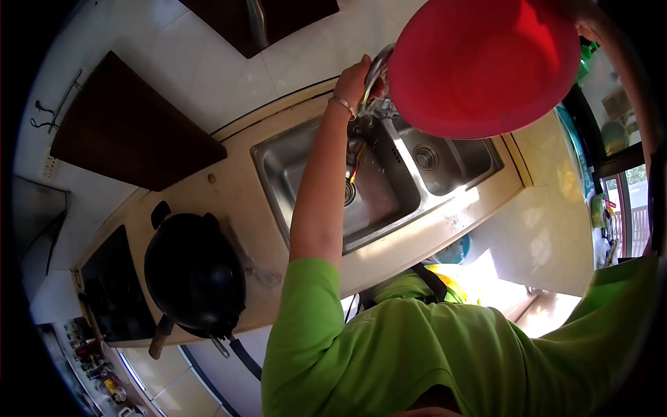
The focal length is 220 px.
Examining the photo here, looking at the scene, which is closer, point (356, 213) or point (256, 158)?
point (256, 158)

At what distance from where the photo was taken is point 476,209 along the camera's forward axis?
0.53 m

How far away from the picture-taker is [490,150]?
56.2cm

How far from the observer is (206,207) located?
52.5cm

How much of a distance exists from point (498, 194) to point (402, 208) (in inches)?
13.42

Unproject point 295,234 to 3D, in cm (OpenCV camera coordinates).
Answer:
(-5.8, 4.4, 27.9)

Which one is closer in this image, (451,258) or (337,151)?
(337,151)

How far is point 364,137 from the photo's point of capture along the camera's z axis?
738 mm

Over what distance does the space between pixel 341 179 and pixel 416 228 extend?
28.8 centimetres

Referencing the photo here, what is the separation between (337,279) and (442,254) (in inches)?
38.00

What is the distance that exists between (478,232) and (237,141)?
1.17 metres

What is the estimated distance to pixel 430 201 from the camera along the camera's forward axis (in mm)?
556

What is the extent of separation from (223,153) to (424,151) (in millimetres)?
707

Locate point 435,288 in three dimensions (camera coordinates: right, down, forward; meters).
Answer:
(0.196, 0.175, 0.376)

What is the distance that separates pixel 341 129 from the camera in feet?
1.05

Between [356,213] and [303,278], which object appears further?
[356,213]

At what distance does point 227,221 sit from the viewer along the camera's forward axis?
51.3cm

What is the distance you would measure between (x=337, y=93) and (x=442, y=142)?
567 mm

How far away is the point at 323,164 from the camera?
11.90 inches

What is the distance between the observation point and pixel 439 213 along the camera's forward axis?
0.52m

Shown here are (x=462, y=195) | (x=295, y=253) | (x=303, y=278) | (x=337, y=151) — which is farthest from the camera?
(x=462, y=195)

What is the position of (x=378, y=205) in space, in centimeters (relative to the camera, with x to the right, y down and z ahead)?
(13.8, 1.4, 73.3)

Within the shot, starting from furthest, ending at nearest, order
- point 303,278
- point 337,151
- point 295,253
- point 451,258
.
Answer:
point 451,258 > point 337,151 > point 295,253 > point 303,278
